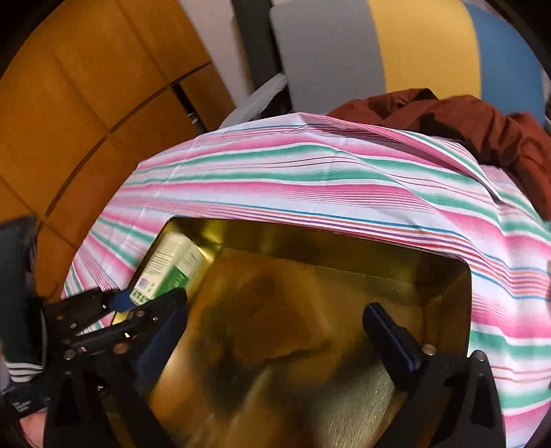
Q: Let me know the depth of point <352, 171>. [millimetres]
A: approximately 211mm
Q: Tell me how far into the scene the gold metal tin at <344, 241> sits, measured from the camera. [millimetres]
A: approximately 135mm
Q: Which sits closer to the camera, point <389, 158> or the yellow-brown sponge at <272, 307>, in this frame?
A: the yellow-brown sponge at <272, 307>
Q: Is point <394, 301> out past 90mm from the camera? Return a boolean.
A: true
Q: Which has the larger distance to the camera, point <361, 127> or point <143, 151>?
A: point <143, 151>
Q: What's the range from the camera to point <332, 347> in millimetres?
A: approximately 138mm
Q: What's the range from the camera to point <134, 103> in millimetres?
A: approximately 577mm
